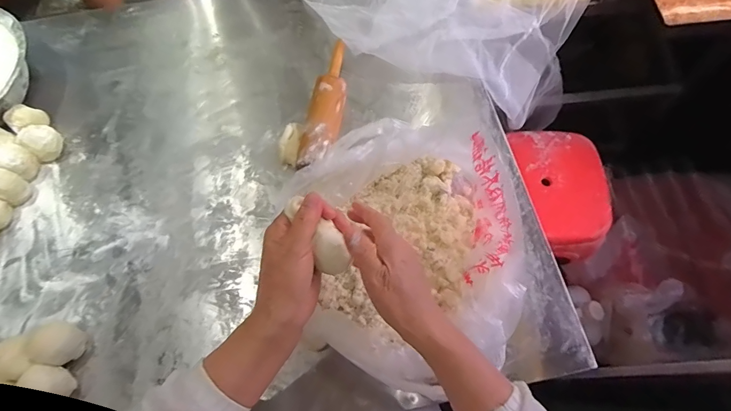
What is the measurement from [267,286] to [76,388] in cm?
33.7

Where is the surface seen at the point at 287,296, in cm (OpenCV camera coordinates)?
(-7.3, 8.6, 38.1)

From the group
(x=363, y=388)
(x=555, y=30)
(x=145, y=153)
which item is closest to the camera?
(x=363, y=388)

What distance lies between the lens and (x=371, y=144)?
1.711ft

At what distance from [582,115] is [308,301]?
1271 mm

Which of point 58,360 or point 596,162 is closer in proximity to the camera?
point 58,360

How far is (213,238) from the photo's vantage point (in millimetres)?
598

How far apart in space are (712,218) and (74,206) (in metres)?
1.365

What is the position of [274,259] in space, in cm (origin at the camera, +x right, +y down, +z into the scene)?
(-8.7, 5.2, 39.0)

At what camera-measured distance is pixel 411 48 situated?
704 mm

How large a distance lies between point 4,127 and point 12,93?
57mm

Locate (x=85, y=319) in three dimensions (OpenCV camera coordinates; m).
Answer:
(-0.382, 0.156, 0.554)

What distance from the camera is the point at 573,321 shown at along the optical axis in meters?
0.539

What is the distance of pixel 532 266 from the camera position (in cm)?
55.6

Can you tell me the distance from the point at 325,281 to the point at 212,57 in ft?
1.664

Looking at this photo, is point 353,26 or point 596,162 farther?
point 596,162

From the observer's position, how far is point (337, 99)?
0.628 m

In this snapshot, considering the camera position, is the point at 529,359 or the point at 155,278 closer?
the point at 529,359

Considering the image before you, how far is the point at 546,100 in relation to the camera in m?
1.026

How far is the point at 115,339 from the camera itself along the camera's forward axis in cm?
54.1

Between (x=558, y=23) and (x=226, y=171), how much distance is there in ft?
2.241

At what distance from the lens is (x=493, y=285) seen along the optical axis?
46.3 centimetres

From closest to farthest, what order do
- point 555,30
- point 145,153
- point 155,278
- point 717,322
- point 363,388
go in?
point 363,388 → point 155,278 → point 145,153 → point 555,30 → point 717,322
